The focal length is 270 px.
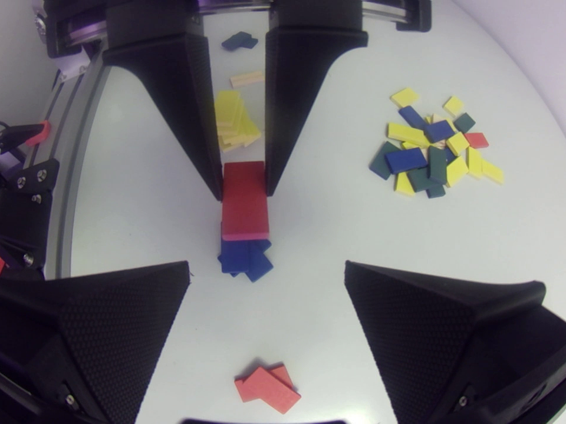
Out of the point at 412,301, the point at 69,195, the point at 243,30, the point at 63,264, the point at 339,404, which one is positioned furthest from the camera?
the point at 243,30

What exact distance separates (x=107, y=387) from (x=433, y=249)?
0.857 ft

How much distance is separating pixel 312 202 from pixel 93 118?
11.96 inches

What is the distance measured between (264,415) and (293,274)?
0.126m

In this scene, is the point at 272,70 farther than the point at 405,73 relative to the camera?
No

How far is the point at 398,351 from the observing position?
69 millimetres

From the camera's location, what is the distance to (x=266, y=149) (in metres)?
0.111

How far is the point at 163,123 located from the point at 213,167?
21.2 cm

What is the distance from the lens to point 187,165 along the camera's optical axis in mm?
254

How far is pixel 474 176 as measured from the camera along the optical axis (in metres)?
0.256

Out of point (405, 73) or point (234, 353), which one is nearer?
point (234, 353)

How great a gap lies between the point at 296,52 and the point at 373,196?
192mm

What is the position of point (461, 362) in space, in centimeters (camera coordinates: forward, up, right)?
(4.2, -3.3, 3.9)

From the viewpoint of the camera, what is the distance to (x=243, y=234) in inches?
4.61

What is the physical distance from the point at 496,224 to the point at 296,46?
30.1 centimetres

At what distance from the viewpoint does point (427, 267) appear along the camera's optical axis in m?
0.222

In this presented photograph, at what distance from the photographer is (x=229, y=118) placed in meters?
0.225

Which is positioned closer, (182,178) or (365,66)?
(182,178)

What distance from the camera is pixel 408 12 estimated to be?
0.081m

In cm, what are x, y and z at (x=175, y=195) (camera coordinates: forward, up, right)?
(24.1, 1.5, -10.1)

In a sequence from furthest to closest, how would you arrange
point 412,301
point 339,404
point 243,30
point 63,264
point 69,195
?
1. point 243,30
2. point 69,195
3. point 63,264
4. point 339,404
5. point 412,301

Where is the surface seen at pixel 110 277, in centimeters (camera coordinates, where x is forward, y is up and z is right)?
(6.5, -2.0, -5.0)

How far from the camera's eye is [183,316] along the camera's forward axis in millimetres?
201
